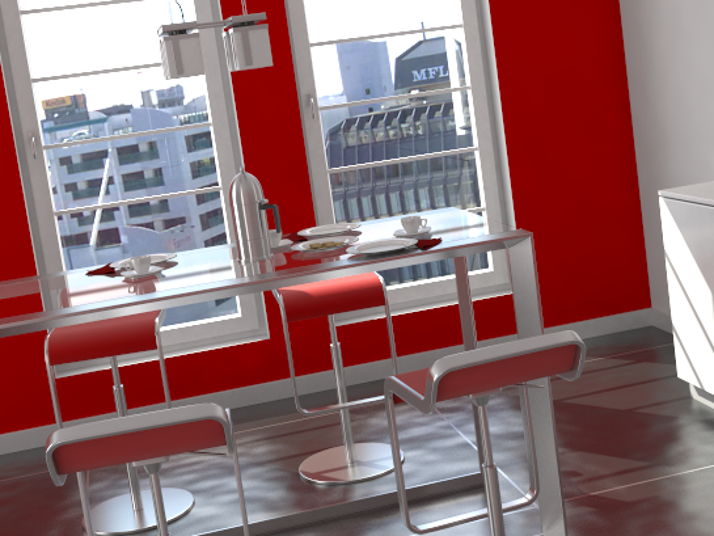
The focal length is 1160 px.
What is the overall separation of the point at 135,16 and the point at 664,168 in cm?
263

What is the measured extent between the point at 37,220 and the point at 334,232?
2155 mm

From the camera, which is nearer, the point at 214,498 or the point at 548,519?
the point at 548,519

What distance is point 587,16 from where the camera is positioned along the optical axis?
5.73 m

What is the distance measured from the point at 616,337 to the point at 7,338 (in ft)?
9.69

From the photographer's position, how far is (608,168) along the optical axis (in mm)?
5867

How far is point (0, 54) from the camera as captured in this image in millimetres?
5251

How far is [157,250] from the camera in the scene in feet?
18.3

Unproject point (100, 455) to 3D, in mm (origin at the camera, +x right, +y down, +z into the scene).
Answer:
(-569, 414, 2631)

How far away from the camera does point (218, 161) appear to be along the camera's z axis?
5.56 m

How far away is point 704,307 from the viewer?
14.6 feet

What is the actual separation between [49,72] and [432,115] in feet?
6.05

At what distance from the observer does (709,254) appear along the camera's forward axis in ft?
14.2

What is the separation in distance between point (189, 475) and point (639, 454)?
179 cm

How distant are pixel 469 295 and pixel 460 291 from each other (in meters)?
0.04

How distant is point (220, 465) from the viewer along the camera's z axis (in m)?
4.83

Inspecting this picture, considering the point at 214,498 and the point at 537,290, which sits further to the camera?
the point at 214,498

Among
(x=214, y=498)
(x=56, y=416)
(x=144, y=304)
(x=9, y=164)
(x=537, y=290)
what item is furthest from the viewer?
(x=9, y=164)

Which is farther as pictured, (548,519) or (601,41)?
(601,41)

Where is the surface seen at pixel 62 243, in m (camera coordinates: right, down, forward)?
(-1.37, -0.12, 5.48)

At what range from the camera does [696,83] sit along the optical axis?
16.9 feet

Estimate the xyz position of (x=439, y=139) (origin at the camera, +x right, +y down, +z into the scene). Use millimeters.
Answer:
(414, -644, 5786)

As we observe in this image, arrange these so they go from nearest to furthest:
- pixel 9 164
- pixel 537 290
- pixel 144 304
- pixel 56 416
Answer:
pixel 144 304 → pixel 537 290 → pixel 56 416 → pixel 9 164
